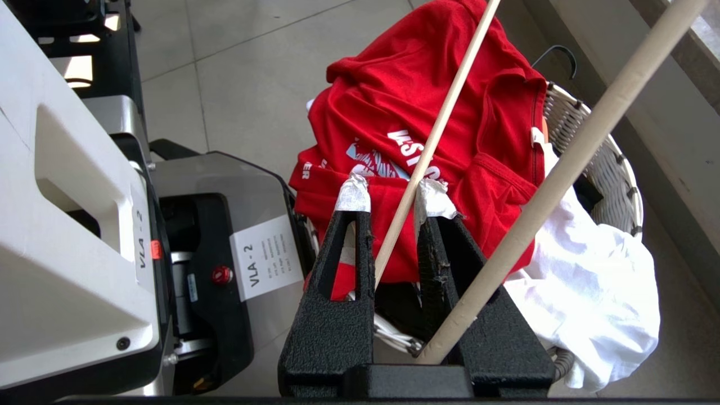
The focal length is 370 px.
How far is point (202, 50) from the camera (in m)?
1.056
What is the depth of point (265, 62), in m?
0.993
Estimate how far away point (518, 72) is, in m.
0.416
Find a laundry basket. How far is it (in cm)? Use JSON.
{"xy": [608, 170], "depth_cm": 40.9}
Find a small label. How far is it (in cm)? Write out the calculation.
Location: (191, 276)
Edge pixels: (190, 274), (194, 301)
Span in pixels = √((194 − 190)² + (301 − 274)²) = 27 px
True span ≈ 4.2 cm
Distance from the camera = focal length × true span ÷ span in pixels = 370 × 4.2 ÷ 27 = 57.6 cm
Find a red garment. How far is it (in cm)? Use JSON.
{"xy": [373, 113], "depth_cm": 41.9}
